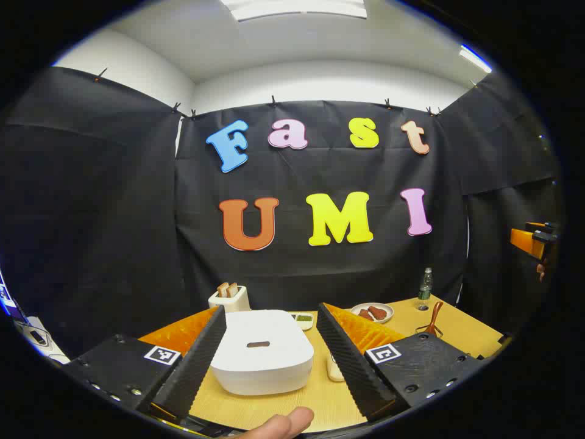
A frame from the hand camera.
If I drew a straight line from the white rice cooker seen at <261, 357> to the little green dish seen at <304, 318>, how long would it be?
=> 19.2 in
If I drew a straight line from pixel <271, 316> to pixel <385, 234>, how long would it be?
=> 27.7 in
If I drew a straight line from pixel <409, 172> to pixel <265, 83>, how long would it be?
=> 45.1 in
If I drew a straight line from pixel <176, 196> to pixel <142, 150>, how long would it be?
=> 13.5 in
